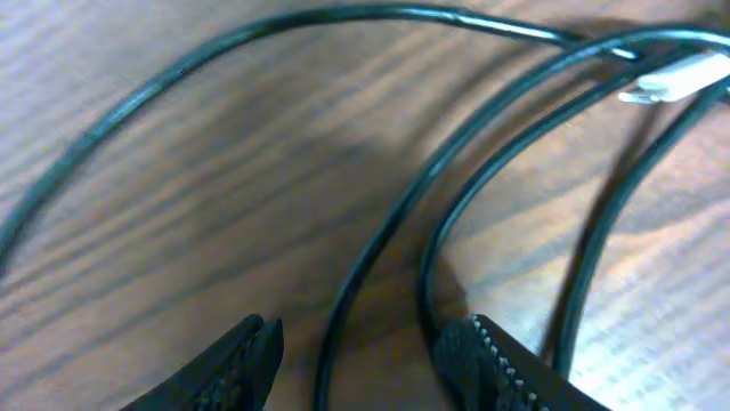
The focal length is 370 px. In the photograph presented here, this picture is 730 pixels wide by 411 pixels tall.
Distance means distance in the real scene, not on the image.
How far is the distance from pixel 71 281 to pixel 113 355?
0.082ft

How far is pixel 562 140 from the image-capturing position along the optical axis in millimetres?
103

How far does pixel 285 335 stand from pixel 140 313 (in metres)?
0.043

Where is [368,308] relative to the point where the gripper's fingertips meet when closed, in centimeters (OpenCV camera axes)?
(0.1, -0.6, 0.6)

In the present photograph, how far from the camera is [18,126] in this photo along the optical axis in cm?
11.2

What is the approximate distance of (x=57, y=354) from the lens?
10.5 cm

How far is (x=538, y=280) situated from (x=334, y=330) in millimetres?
57

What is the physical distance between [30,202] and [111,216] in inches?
1.01

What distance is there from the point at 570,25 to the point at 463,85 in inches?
1.41

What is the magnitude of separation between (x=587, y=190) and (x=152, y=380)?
0.132 metres

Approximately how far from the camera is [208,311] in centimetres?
10.4

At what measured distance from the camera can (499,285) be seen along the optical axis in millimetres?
100

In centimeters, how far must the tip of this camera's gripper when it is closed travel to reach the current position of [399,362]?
1.4

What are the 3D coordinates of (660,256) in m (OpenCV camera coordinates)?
(0.079, 0.014, 0.099)

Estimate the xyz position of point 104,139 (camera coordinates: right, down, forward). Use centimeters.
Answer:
(-7.9, -2.0, 11.0)

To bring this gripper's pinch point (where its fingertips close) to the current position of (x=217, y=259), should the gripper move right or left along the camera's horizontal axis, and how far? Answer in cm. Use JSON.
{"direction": "left", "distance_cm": 4.2}

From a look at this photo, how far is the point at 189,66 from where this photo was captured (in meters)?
0.111

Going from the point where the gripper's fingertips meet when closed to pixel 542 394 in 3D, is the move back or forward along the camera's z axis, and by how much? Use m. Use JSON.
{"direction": "back", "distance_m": 0.036}

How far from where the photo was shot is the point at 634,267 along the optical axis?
0.099 meters

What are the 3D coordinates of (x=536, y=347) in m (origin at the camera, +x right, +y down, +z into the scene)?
(0.045, 0.038, 0.098)

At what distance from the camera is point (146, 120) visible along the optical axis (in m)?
0.110

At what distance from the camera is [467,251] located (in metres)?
0.102
